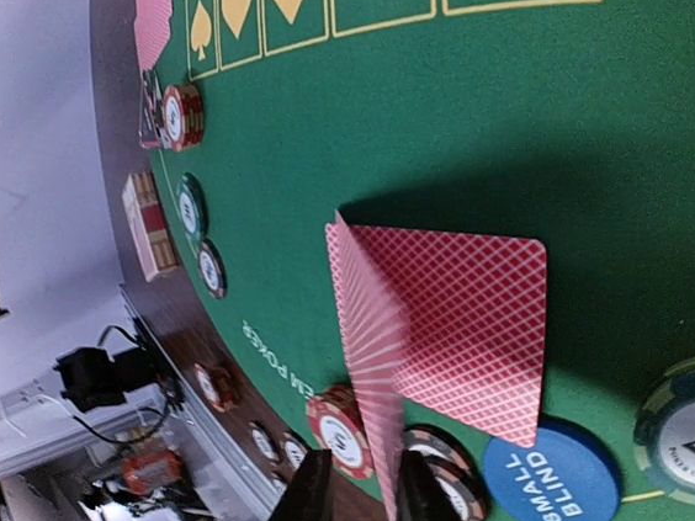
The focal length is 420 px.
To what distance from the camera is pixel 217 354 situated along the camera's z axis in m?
0.33

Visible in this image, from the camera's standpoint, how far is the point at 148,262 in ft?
1.15

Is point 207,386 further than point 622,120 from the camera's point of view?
Yes

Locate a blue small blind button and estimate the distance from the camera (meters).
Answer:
(551,485), 0.105 meters

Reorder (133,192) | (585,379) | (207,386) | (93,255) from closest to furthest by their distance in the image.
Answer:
1. (585,379)
2. (207,386)
3. (133,192)
4. (93,255)

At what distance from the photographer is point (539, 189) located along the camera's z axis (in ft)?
0.30

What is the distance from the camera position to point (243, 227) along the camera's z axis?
21.5 cm

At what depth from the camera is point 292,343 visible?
21.0cm

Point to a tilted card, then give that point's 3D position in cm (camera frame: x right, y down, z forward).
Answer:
(370, 362), at (0.8, 3.5, 14.1)

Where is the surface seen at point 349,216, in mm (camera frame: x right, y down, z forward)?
(1, -16, 147)

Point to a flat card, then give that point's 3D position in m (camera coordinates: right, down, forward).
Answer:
[468,325], at (0.035, 0.019, 0.117)

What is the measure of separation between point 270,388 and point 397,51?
211 mm

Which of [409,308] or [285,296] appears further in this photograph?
[285,296]

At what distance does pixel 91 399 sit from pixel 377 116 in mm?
562

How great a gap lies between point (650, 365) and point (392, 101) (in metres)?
0.10

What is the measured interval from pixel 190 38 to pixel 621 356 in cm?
25.4

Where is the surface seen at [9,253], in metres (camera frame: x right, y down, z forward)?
(-0.586, -0.007, 0.561)

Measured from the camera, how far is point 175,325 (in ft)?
1.39

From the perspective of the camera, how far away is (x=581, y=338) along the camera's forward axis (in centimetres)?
9.2

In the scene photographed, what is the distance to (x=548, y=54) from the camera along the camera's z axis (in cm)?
7.8
